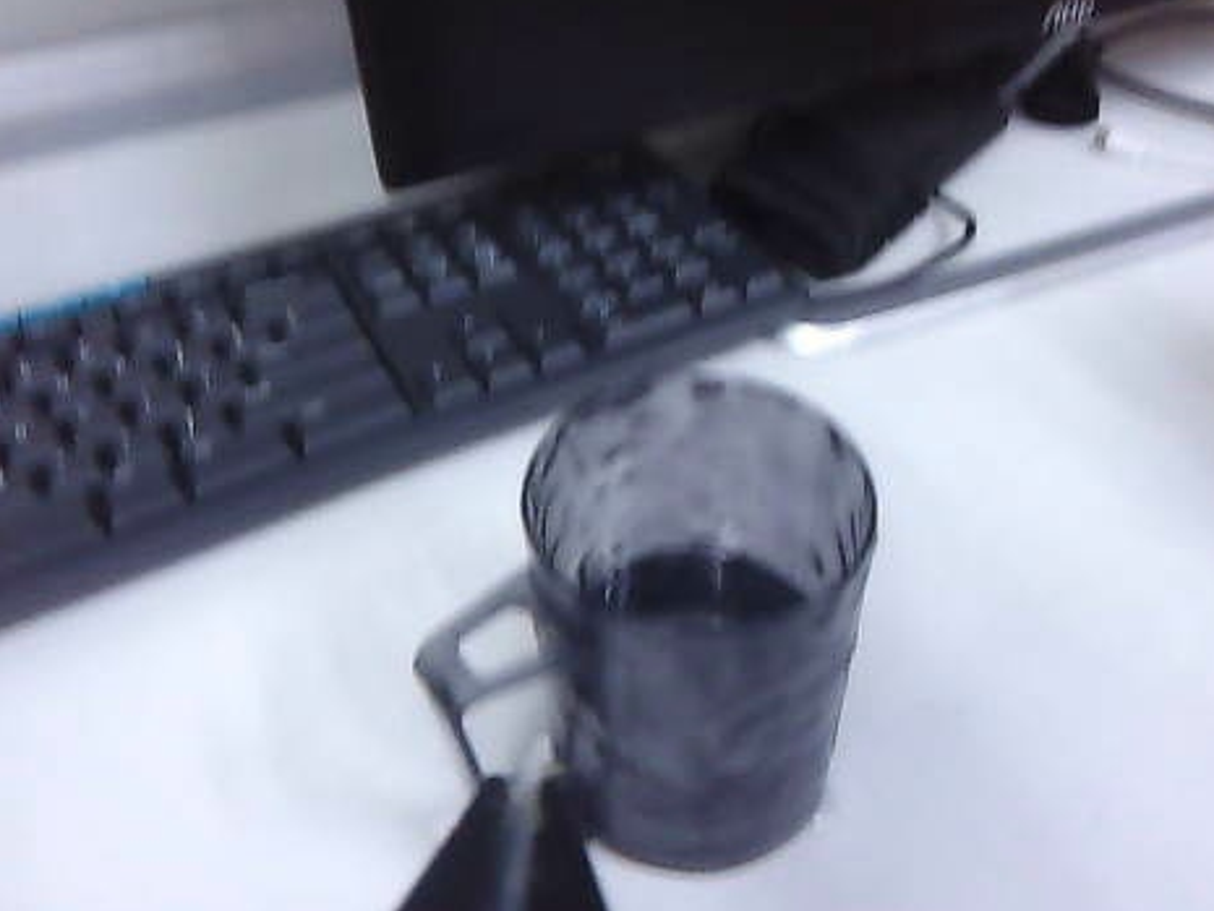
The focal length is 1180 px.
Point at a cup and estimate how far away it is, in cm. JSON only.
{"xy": [700, 510], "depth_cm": 29.3}
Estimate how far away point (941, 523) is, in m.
0.37
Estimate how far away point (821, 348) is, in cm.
43.6
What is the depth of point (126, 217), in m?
0.44
